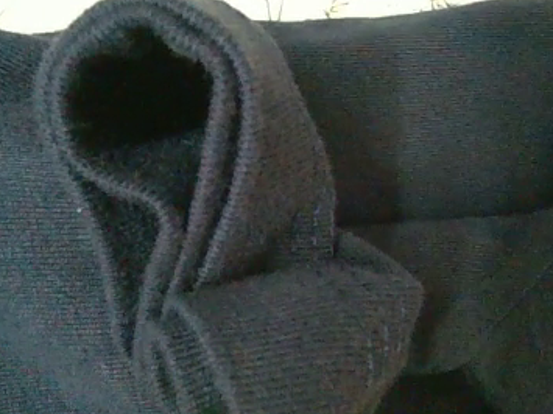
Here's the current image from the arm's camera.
Query: Estimate the camera's range to the navy shirt at [239, 313].
A. 62 mm
B. 33 mm
C. 18 mm
D. 9 mm
Result: A
Query: What's the depth to pixel [331, 270]?
A. 122 mm
B. 78 mm
Result: B
Query: Depth estimate for pixel [173, 259], please.
A. 65 mm
B. 182 mm
C. 39 mm
D. 109 mm
Result: A
Query: Let me check the distance from the navy shirt at [239, 313] to pixel [111, 164]. In mm, please.
Result: 20 mm
Query: Going by depth from the camera, is pixel [503, 343] the nearer one relative to pixel [172, 377]?
A. Yes
B. No
Result: B
Query: Please tell me the depth of pixel [264, 232] as seen from the camera.
A. 19 mm
B. 36 mm
C. 69 mm
D. 10 mm
Result: C
